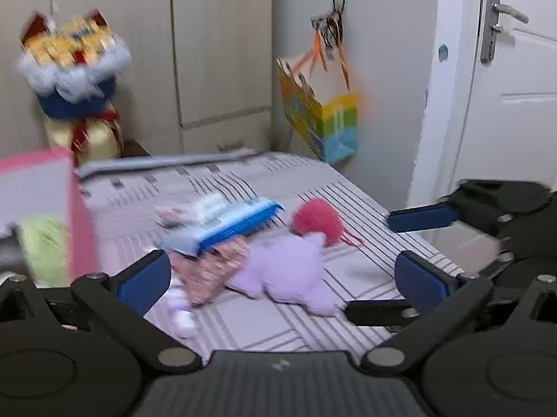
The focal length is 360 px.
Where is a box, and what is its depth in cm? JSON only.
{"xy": [53, 187], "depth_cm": 34.9}
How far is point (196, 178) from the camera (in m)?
0.544
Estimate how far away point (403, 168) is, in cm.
80.0
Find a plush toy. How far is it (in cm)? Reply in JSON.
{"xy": [284, 267], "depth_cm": 33.3}
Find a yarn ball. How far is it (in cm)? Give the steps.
Position in the image: (316, 215)
Edge pixels: (295, 211), (343, 229)
Size in the image = √((343 − 295)² + (229 − 211)²) = 51 px
Real size ≈ 6.0 cm
Depth = focal length × real size ÷ size in the image = 360 × 6.0 ÷ 51 = 42.4 cm
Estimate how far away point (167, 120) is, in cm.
108.4
